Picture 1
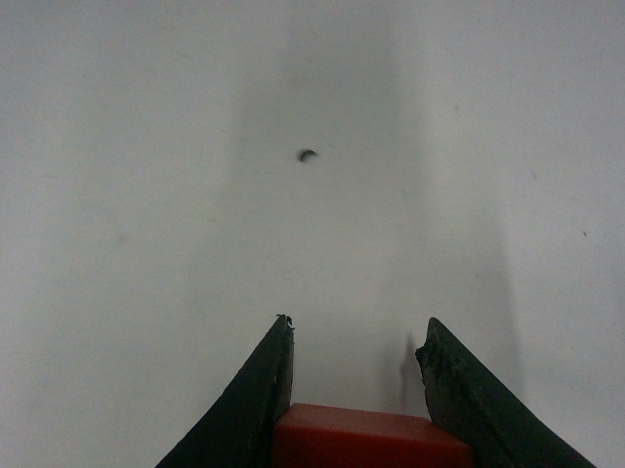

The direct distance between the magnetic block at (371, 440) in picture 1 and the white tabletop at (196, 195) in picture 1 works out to 4.0 in.
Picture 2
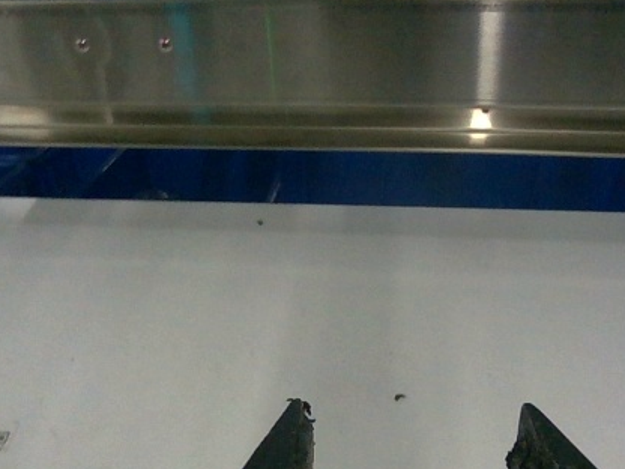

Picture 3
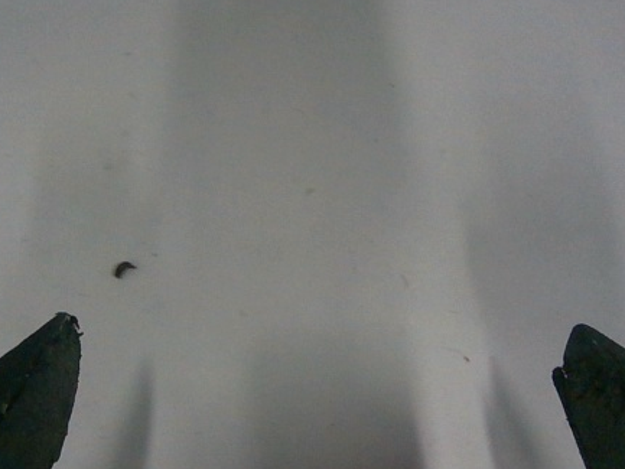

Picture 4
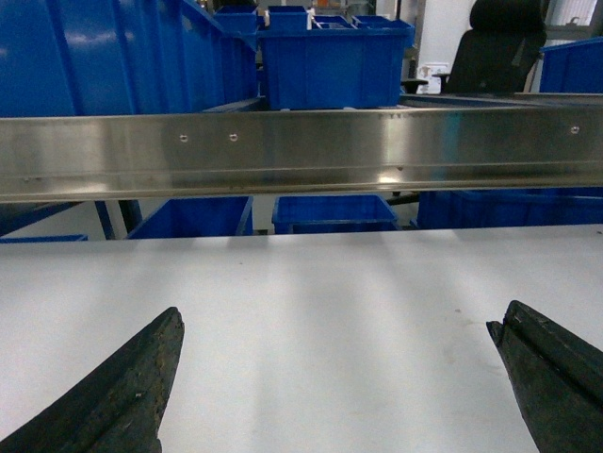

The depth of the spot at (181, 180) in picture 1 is 5.5 in.
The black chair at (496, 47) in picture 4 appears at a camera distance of 71.2 in.
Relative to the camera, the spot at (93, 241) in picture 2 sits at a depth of 19.8 in.
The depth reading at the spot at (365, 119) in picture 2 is 16.0 in.
